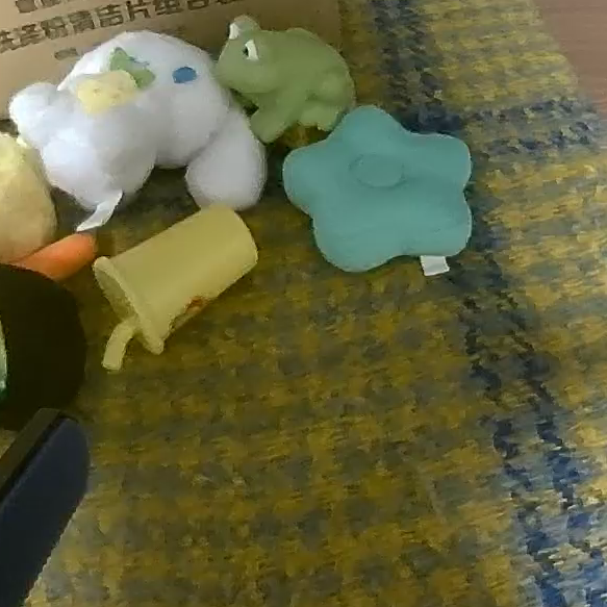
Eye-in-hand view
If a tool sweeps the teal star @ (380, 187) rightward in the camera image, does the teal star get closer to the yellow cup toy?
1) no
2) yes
1
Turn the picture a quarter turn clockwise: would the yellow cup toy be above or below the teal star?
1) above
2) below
1
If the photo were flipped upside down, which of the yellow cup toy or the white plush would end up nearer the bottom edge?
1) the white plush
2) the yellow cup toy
1
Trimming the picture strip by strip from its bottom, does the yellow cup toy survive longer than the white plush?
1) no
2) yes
1
